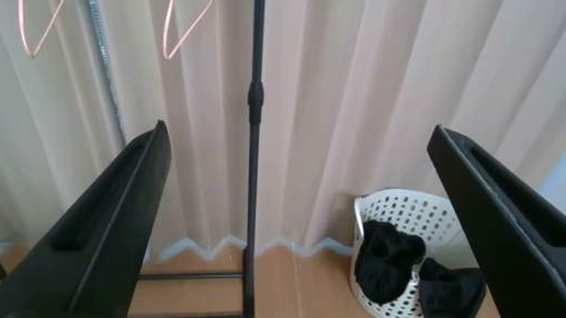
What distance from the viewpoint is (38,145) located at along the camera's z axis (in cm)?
104.3

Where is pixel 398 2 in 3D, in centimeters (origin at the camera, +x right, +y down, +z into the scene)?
(27.0, -36.5, 83.3)

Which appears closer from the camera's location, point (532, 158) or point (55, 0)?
point (55, 0)

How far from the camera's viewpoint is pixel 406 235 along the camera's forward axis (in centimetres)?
104.0

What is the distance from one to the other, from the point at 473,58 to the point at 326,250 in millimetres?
869

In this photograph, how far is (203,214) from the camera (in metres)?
1.206

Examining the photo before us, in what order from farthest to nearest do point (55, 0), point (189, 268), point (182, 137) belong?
point (189, 268) → point (182, 137) → point (55, 0)

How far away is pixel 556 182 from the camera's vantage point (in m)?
1.201

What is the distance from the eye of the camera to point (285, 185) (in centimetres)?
127.2

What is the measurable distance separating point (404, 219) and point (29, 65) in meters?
1.263

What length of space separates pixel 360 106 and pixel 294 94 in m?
0.191

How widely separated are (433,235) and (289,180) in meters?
0.574

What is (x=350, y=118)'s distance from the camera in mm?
1040

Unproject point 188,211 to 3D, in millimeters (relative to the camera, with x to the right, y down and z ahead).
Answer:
(-330, 181, 1245)

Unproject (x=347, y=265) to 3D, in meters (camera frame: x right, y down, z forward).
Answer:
(0.248, 0.412, 1.391)

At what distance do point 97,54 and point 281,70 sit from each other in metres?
0.449

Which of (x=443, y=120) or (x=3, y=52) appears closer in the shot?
(x=3, y=52)

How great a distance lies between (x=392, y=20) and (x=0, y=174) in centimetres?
122.0

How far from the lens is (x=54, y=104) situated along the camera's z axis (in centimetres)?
93.7

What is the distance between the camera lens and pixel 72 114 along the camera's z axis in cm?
98.6

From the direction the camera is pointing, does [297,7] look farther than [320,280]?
No

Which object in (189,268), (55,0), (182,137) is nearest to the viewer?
(55,0)

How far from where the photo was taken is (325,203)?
4.148 feet
